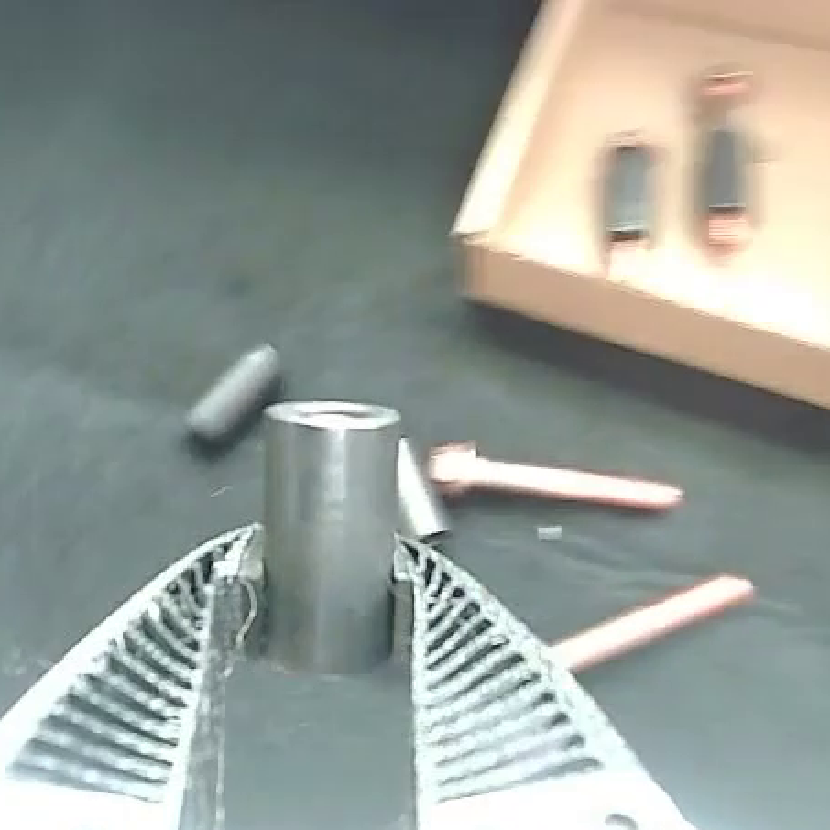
**how big is the loose sleeve located at column 233, row 394 lengthwise
I need it in millimetres. No need to be exact. Leave out the unit.**
45

**how far away is the box from the camera in this shot
I need it in millimetres. No need to be exact. Leave out the unit.**
278

**Distance from camera: which is greater, the loose sleeve located at column 233, row 394 or the grey sleeve located at column 330, row 491?**
loose sleeve

